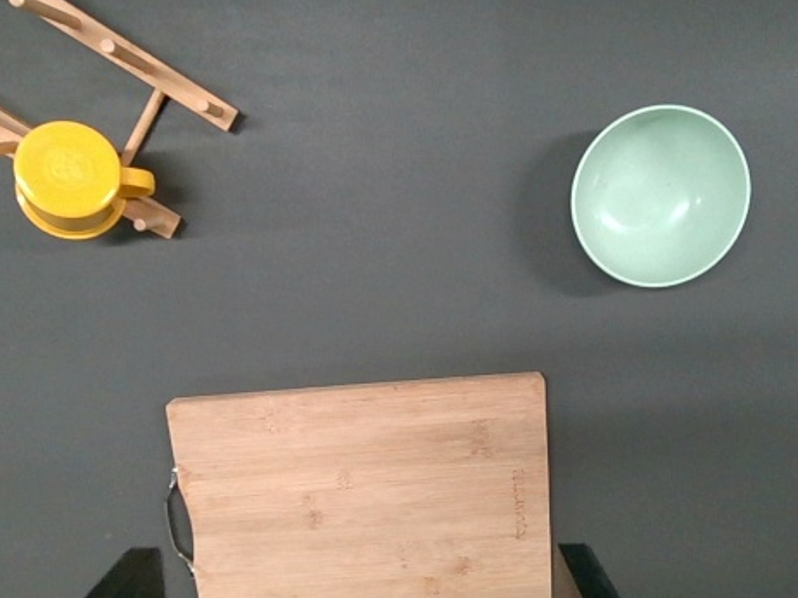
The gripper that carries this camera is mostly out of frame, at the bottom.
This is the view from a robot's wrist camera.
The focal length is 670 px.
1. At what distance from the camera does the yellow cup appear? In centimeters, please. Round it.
about 45 centimeters
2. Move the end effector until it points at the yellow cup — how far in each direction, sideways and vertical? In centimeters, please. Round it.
21 centimeters left, then 14 centimeters up
